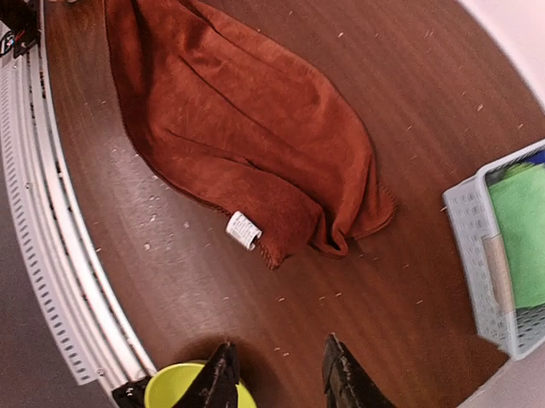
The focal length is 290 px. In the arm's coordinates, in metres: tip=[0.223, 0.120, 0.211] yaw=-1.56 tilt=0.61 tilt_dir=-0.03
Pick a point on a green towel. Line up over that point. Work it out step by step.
Green towel: at (517, 197)
Going straight down, the gripper lands at: (276, 293)
Gap right in the picture: about 0.272 m
Gap up in the picture: about 0.084 m
Picture right, in the arm's axes = (cos(yaw), sin(yaw)) = (cos(-1.56), sin(-1.56)) = (0.011, -1.000)
Picture up, in the arm's axes = (-sin(yaw), cos(yaw)) = (1.000, 0.011)
Move = gap right * picture right + gap up * picture up = 0.272 * (0.011, -1.000) + 0.084 * (1.000, 0.011) = (0.087, -0.271) m
New position = tip + move = (0.223, 0.120) + (0.087, -0.271) = (0.310, -0.151) m
Distance to move = sqrt(0.087^2 + (-0.271)^2) = 0.285 m
Lined up before the move (within 0.02 m)? 0.285 >= 0.02, so no
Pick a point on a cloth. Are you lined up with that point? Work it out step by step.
Cloth: at (239, 123)
Going straight down, the gripper lands at: (276, 293)
Gap right in the picture: about -0.038 m
Gap up in the picture: about 0.187 m
Picture right, in the arm's axes = (cos(yaw), sin(yaw)) = (cos(-1.56), sin(-1.56)) = (0.011, -1.000)
Picture up, in the arm's axes = (-sin(yaw), cos(yaw)) = (1.000, 0.011)
Move = gap right * picture right + gap up * picture up = -0.038 * (0.011, -1.000) + 0.187 * (1.000, 0.011) = (0.187, 0.040) m
New position = tip + move = (0.223, 0.120) + (0.187, 0.040) = (0.410, 0.160) m
Distance to move = sqrt(0.187^2 + 0.040^2) = 0.191 m
Lined up (within 0.02 m)? 0.191 >= 0.02, so no
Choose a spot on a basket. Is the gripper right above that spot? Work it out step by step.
Basket: at (479, 229)
Going straight down, the gripper lands at: (276, 293)
Gap right in the picture: about 0.205 m
Gap up in the picture: about 0.053 m
Picture right, in the arm's axes = (cos(yaw), sin(yaw)) = (cos(-1.56), sin(-1.56)) = (0.011, -1.000)
Picture up, in the arm's axes = (-sin(yaw), cos(yaw)) = (1.000, 0.011)
Move = gap right * picture right + gap up * picture up = 0.205 * (0.011, -1.000) + 0.053 * (1.000, 0.011) = (0.055, -0.204) m
New position = tip + move = (0.223, 0.120) + (0.055, -0.204) = (0.278, -0.084) m
Distance to move = sqrt(0.055^2 + (-0.204)^2) = 0.211 m
Lined up (within 0.02 m)? 0.211 >= 0.02, so no
